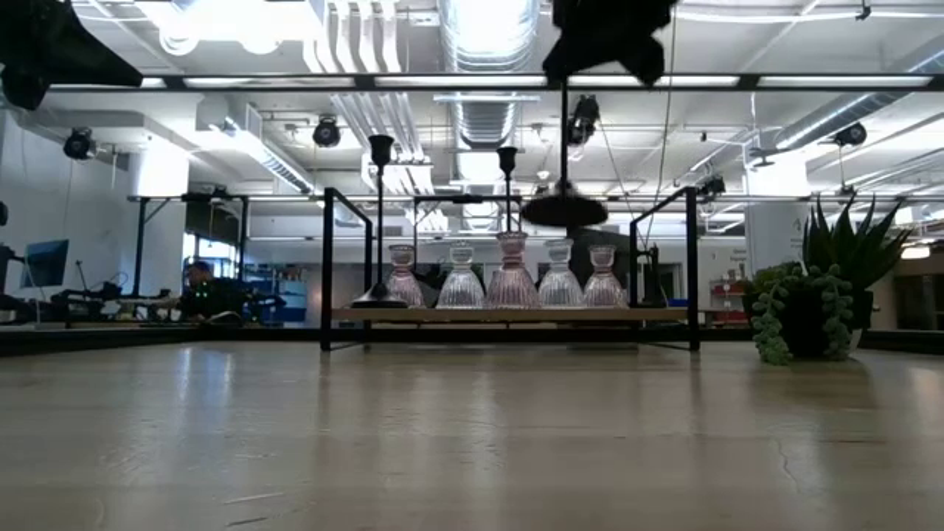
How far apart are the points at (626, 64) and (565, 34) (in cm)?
10.9
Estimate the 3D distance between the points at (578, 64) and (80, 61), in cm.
45.1
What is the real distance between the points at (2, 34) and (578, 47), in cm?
48.5
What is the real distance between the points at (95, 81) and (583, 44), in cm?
46.4
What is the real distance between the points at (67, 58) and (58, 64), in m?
0.014
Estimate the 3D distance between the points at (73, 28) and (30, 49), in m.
0.052
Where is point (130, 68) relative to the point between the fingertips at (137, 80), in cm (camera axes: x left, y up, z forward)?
0.0, 0.8, -1.0
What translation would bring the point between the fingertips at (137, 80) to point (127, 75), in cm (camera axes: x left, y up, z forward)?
0.1, -0.1, -1.3
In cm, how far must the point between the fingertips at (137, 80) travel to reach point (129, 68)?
1.3
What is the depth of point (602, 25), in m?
0.379
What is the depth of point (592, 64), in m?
0.409
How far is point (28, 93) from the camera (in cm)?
47.2
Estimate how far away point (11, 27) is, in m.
0.428
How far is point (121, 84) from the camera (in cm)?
48.0
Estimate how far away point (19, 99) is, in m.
0.481
